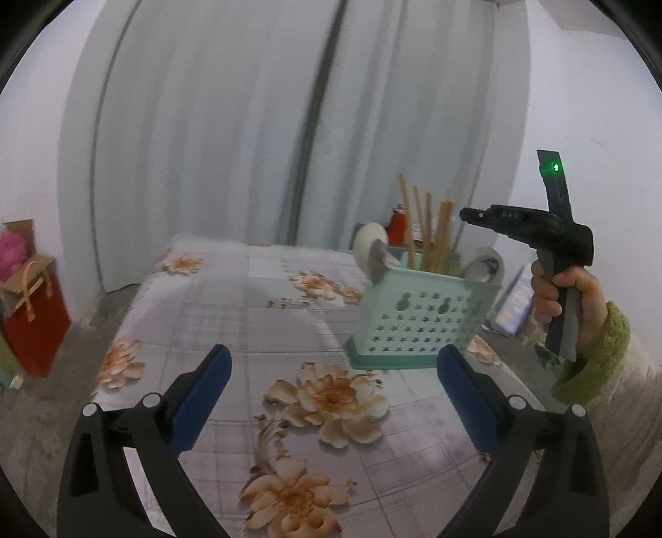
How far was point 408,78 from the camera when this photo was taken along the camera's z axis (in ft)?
3.204

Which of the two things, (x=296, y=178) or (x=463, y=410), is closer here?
(x=463, y=410)

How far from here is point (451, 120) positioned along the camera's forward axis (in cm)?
115.3

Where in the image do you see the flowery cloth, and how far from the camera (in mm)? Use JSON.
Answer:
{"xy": [248, 315], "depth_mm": 362}

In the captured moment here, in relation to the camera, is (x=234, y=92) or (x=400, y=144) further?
(x=400, y=144)

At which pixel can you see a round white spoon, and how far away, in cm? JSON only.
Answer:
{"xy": [366, 244], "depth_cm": 27.6}

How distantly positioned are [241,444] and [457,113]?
1.691 metres

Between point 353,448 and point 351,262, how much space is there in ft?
1.592

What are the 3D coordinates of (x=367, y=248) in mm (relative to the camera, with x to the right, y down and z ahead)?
(39, -33, 274)

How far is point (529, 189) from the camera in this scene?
1116 millimetres

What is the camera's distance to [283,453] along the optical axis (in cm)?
18.8

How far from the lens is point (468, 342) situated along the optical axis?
33.1 cm

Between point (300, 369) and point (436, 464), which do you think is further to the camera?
point (300, 369)

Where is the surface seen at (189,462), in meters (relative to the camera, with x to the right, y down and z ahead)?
(-0.121, 0.157, 0.149)

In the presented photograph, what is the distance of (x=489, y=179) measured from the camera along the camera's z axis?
1.213m

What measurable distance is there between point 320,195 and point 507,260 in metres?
1.225

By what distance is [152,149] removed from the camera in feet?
2.484

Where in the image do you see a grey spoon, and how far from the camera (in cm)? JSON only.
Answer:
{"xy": [482, 265], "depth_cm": 30.2}

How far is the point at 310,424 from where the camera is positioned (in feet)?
0.735

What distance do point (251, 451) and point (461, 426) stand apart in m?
0.240
